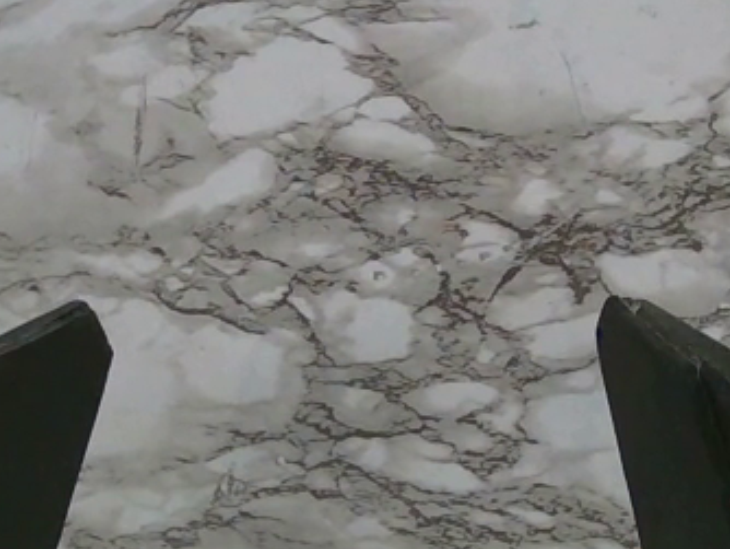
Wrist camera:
Seen from the camera, the spot at x=298, y=237 lies at a depth of 11 inches.
In the comparison between the spot at x=720, y=57 and the spot at x=436, y=517, the closer to the camera is the spot at x=436, y=517.
The depth of the spot at x=495, y=445 is 10 inches.
From the lens, the spot at x=451, y=156 is about 11 inches away.
The estimated distance from the spot at x=436, y=517 to the spot at x=232, y=359 is 3 inches.
